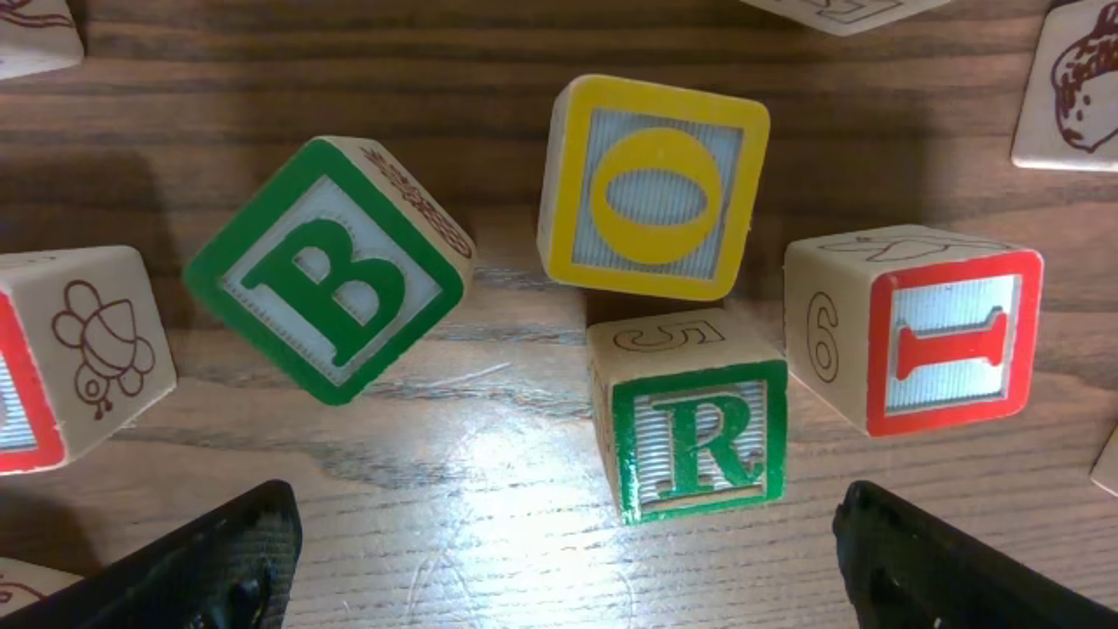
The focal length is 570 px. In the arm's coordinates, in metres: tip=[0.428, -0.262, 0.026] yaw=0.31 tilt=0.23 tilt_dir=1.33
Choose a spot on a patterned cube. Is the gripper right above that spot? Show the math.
Patterned cube: at (930, 289)
Where the gripper would land: (541, 433)
Offset right in the picture ≈ 0.060 m
Offset up in the picture ≈ 0.039 m
Picture right, in the arm's axes = (cos(yaw), sin(yaw)) = (cos(0.31), sin(0.31)) = (0.952, 0.305)
Picture up, in the arm's axes = (-sin(yaw), cos(yaw)) = (-0.305, 0.952)
Move = offset right · picture right + offset up · picture up = 0.060 · (0.952, 0.305) + 0.039 · (-0.305, 0.952) = (0.045, 0.055) m
Target = tip + move = (0.428, -0.262) + (0.045, 0.055) = (0.473, -0.207) m
Distance to move = √(0.045² + 0.055²) = 0.071 m
Lined up (within 0.02 m)? 0.071 ≥ 0.02, so no
